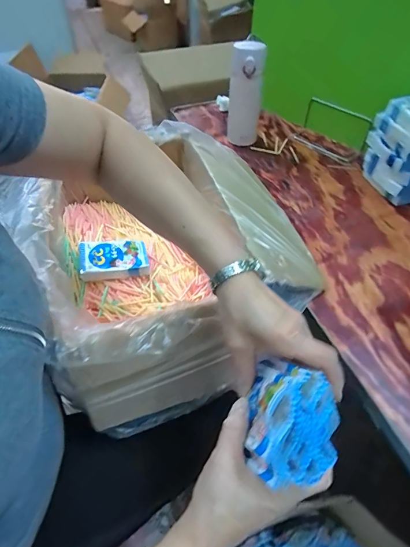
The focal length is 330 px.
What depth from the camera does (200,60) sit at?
4.097 ft

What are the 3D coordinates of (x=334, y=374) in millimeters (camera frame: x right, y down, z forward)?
(106, 83, 274)

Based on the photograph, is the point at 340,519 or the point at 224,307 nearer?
the point at 224,307

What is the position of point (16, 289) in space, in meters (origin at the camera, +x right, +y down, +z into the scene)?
(-0.145, 0.013, 0.257)

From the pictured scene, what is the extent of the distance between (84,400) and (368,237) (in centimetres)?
50.9

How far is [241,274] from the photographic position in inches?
12.49

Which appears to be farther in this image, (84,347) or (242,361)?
(84,347)

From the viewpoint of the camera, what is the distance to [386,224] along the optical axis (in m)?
0.597

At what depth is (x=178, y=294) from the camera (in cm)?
54.7

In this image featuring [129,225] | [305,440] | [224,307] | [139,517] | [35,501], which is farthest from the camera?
[129,225]

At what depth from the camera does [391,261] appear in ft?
1.782

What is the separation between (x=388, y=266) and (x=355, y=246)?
0.061 metres

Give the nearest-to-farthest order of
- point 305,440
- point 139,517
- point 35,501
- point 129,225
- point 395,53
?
1. point 305,440
2. point 35,501
3. point 139,517
4. point 395,53
5. point 129,225

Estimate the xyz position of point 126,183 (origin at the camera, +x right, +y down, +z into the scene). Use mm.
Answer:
(-82, -93, 346)

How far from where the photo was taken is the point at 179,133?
0.652m

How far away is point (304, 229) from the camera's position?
587 millimetres

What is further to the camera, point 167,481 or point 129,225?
point 129,225

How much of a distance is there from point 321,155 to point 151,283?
48.9 centimetres

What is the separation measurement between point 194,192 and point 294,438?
0.801 feet

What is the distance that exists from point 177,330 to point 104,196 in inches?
17.11

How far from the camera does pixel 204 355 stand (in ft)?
1.326

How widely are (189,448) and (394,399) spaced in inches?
11.07

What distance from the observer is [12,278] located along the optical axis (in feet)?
0.844
